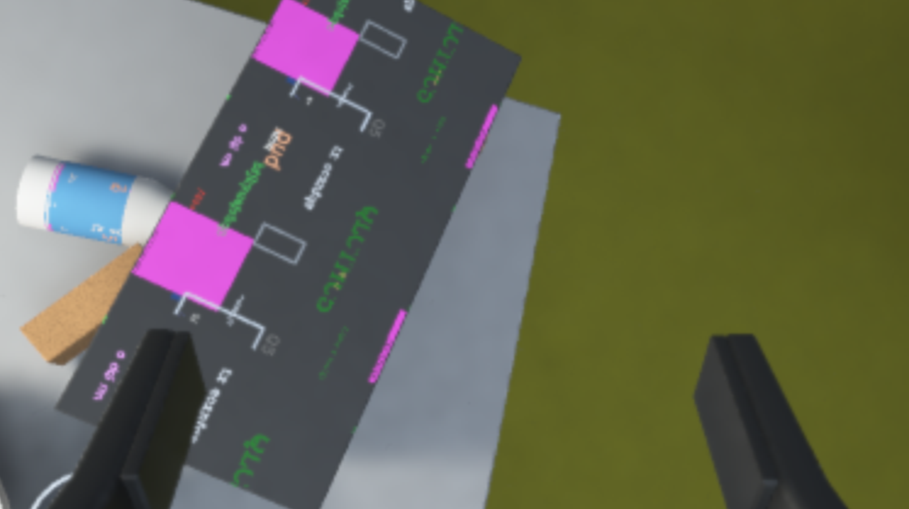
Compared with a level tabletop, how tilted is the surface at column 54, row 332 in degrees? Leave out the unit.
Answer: 0
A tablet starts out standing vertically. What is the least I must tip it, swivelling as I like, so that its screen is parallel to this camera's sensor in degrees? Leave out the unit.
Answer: 72
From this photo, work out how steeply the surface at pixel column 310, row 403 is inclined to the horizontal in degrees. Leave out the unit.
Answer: 0
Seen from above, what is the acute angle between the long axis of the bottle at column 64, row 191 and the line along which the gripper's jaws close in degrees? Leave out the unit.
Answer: 9
